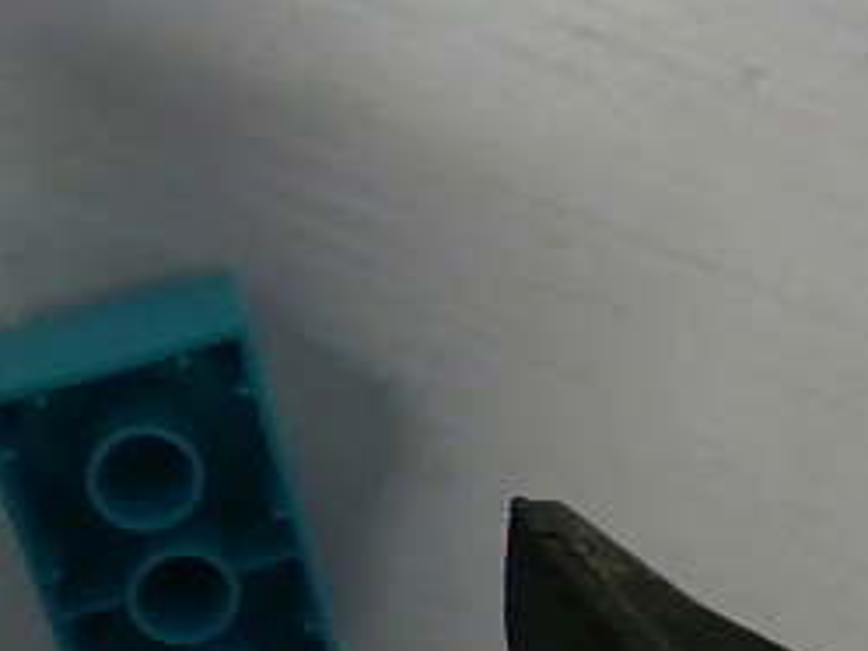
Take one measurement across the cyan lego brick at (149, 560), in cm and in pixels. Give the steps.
True span ≈ 3.1 cm
Endpoints: (41, 590), (298, 521)
Apparent span = √((298 − 41)² + (590 − 521)²) = 266 px
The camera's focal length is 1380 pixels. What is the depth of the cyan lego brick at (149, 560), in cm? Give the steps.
Depth = focal length × true span / apparent span = 1380 × 3.1 / 266 = 16.1 cm
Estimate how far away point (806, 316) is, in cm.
18.0
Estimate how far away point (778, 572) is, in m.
0.20
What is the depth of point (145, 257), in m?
0.17
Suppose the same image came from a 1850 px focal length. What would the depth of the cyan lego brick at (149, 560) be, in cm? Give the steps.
Depth = focal length × true span / apparent span = 1850 × 3.1 / 266 = 21.6 cm
